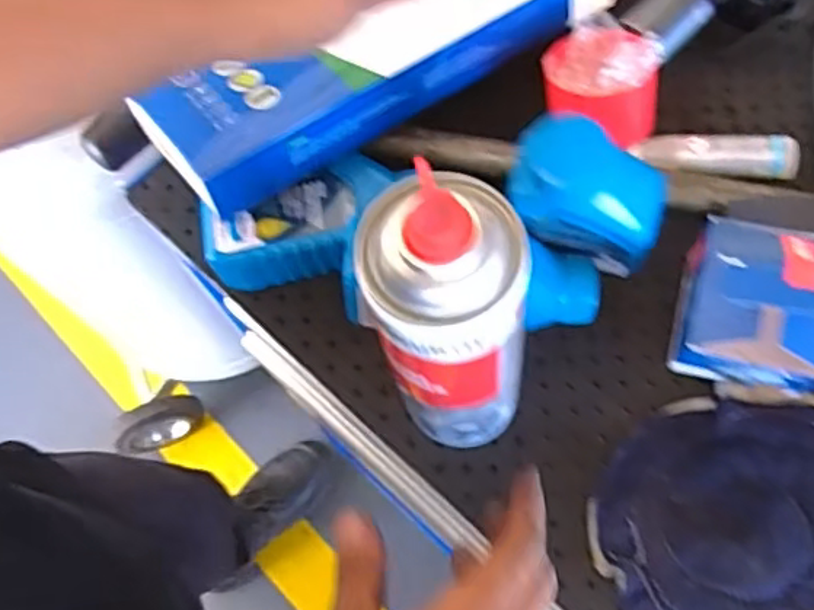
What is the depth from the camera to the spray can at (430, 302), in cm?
37.5
